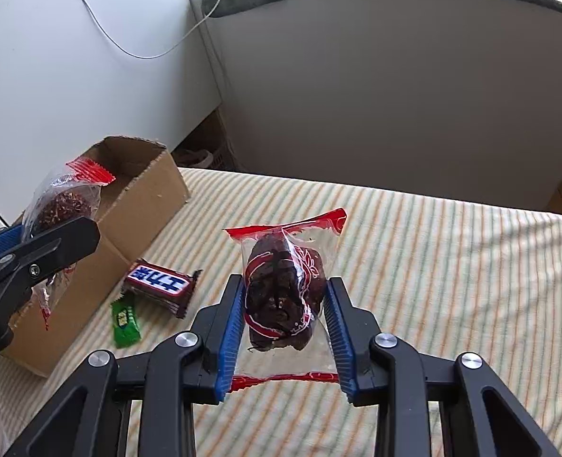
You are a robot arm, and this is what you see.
[INFO] foreground pick, the brown chocolate bar located at 159,283 vs point 126,177: brown chocolate bar located at 159,283
[INFO] the striped bedcover located at 471,271 z distance from camera (cm): 18.6
[INFO] camera-to-small green sweet located at 126,321 distance (cm): 21.3
[INFO] range to point 158,264 (cm): 25.5
